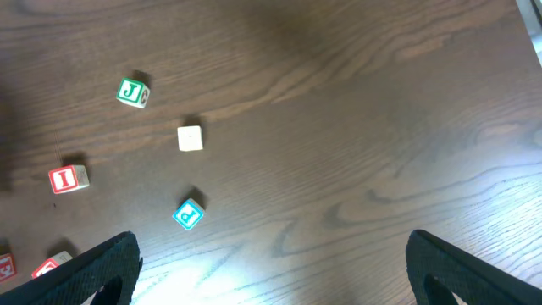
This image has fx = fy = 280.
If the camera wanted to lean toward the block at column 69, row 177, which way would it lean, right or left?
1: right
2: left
2
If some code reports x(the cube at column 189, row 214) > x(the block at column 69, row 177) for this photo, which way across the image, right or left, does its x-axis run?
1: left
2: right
2
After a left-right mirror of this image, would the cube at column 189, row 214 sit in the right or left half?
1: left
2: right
2
